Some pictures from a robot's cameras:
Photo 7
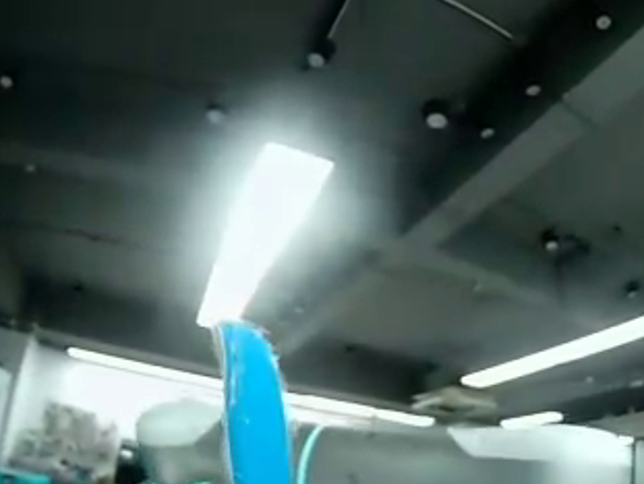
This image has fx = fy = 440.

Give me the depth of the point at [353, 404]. I'd estimate 4.46 m.
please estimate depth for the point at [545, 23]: Maybe 1.44 m.
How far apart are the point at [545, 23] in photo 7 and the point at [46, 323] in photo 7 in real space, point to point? approx 4.64 m
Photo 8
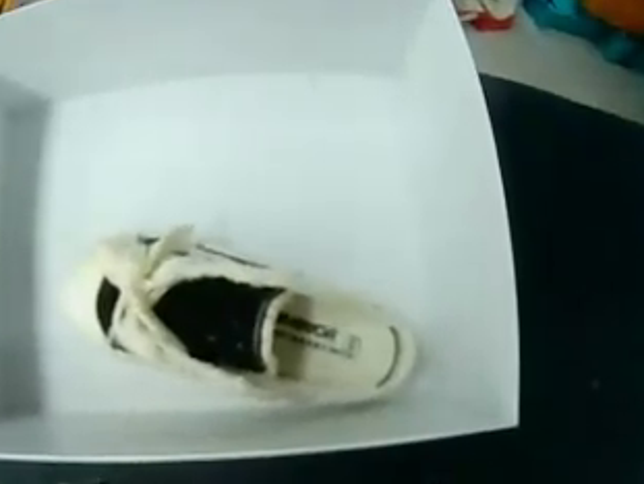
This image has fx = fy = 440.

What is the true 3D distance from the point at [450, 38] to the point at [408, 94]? approx 0.09 m
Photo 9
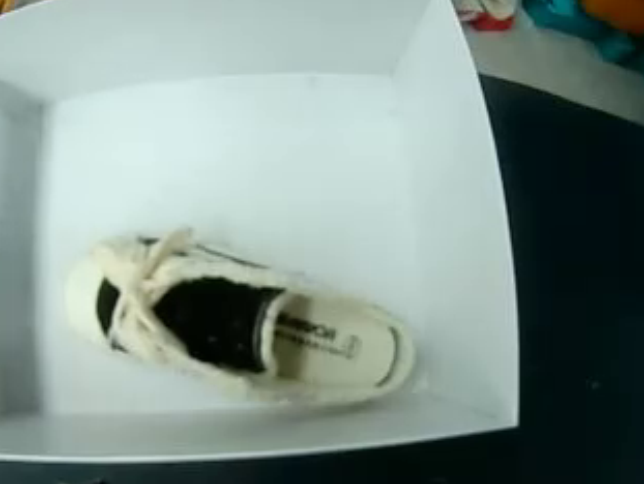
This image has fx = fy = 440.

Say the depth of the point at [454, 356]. Its depth is about 0.29 m.
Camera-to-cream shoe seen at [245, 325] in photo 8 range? It's about 0.26 m away.
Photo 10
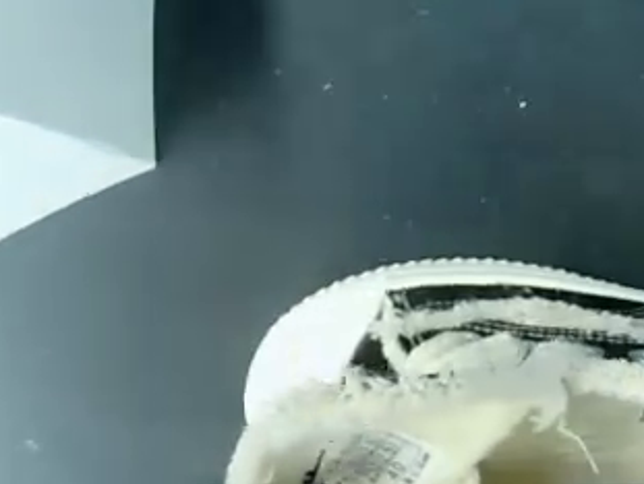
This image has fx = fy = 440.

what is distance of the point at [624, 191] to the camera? Depth: 0.16 m.
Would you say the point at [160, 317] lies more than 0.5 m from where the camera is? No
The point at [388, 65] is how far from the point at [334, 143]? Best guess: 0.05 m.
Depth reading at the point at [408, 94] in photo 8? Roughly 0.36 m.
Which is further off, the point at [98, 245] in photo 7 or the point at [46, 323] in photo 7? The point at [46, 323] in photo 7.
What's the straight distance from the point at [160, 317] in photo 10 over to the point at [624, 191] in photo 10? Straight line: 0.24 m.
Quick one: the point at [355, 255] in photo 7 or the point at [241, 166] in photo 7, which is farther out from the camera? Looks like the point at [355, 255] in photo 7.
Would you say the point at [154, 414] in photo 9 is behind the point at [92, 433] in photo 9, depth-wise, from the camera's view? Yes
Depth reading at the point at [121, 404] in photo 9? 0.31 m.
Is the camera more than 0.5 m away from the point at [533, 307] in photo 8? No
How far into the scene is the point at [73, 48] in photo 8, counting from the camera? Approximately 0.29 m.
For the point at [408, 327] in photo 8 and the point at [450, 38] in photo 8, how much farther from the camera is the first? My estimate is 0.08 m.
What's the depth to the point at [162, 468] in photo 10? It's 0.21 m away.
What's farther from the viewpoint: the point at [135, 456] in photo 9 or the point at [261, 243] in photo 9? That would be the point at [261, 243] in photo 9.
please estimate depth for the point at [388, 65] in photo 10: Somewhere near 0.21 m.
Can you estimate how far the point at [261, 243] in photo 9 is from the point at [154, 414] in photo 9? Straight line: 0.16 m.
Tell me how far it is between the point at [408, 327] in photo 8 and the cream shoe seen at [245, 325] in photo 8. Best guess: 0.15 m.
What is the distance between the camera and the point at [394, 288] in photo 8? Approximately 0.35 m.
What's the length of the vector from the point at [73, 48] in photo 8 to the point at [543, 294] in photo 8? Approximately 0.46 m.
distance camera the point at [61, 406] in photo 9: Close to 0.30 m.
